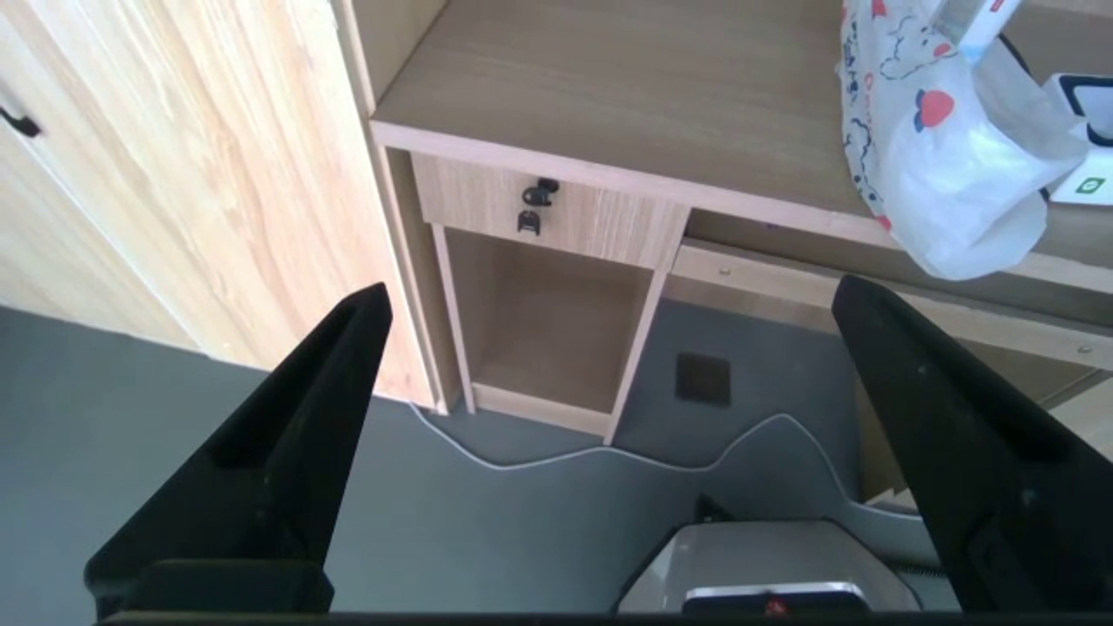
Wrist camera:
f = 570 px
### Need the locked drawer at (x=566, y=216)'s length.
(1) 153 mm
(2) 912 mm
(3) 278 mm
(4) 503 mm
(3) 278 mm

